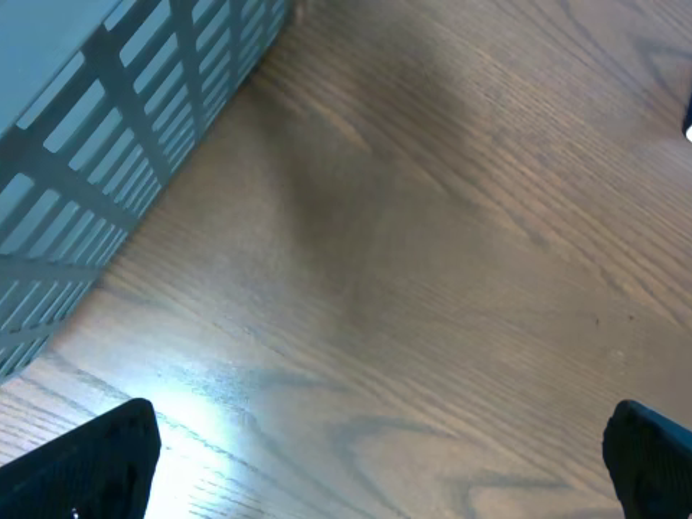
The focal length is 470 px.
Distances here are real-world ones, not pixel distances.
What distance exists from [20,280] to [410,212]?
271 mm

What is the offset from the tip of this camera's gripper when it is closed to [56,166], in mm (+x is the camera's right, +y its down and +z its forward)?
(-108, -67, 78)

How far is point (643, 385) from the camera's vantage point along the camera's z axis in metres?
0.42

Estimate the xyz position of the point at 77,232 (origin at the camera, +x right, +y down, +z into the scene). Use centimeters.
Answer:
(-13.1, -1.3, 23.8)

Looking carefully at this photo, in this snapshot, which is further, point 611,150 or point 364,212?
point 611,150

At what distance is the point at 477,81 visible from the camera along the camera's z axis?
415 millimetres

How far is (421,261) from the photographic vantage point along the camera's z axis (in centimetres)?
39.0

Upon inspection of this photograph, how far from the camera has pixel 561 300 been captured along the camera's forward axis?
410 millimetres

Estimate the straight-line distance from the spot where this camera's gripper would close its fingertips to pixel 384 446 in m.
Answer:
0.30

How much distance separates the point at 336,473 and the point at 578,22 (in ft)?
1.54

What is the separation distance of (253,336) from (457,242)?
0.18m

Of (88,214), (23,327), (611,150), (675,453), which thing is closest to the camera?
(675,453)

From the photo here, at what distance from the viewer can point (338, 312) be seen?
0.37 m

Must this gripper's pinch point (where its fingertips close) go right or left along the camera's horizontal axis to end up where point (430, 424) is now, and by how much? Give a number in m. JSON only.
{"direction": "right", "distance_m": 0.063}

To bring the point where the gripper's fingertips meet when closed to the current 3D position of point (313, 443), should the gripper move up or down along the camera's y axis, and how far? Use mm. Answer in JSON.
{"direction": "down", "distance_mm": 107}

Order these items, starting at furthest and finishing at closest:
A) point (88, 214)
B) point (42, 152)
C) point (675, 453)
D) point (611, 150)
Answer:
point (611, 150) → point (88, 214) → point (42, 152) → point (675, 453)

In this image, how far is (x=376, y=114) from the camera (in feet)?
1.30

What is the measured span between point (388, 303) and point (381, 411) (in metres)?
0.09

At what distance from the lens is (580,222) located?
1.379 ft

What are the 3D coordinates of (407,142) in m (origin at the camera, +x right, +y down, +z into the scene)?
(0.053, -0.100, 0.398)

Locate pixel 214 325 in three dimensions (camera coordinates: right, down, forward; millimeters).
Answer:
(-98, 49, 357)

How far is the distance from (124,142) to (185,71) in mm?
43

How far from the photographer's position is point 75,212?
8.63 inches

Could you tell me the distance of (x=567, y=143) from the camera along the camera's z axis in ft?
1.40

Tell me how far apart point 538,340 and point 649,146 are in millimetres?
230

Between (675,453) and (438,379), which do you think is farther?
(438,379)
